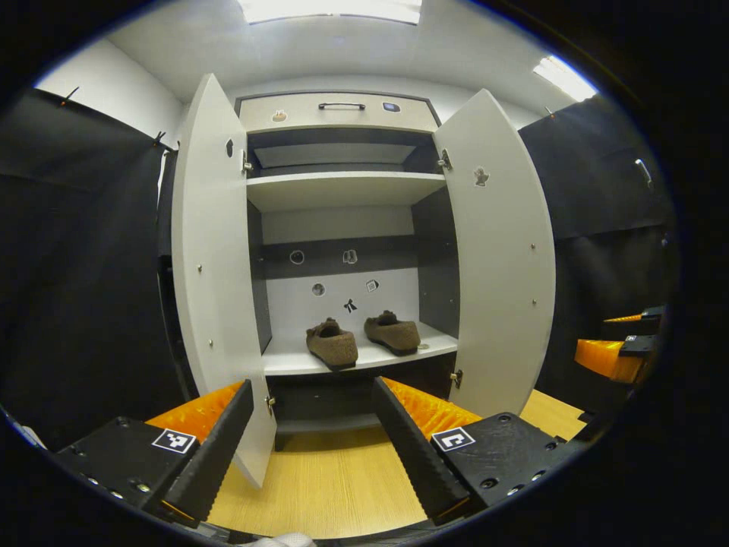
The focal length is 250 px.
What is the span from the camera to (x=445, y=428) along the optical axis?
0.082 meters

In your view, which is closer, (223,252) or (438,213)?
(223,252)

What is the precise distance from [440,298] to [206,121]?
0.675 meters

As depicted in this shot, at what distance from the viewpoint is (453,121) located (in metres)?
0.425

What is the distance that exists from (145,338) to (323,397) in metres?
0.705

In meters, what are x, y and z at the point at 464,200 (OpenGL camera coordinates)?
(0.221, 0.174, -0.474)

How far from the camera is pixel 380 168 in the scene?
2.427ft

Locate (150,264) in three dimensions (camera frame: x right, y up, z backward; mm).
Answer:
(-812, 46, -666)

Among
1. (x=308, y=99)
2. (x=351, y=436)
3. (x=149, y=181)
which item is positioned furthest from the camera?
(x=149, y=181)

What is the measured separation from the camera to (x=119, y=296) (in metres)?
0.497

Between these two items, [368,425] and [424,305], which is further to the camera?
[424,305]

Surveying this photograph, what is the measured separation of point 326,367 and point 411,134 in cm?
66.5

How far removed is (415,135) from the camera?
534 mm

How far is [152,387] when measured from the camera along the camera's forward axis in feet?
1.839

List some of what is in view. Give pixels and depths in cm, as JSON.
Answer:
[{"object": "smooth matt shelf", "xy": [366, 355], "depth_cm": 52.1}]

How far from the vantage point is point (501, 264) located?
0.385 m

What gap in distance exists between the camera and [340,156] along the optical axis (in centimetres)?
64.0

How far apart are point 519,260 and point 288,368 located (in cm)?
49.0
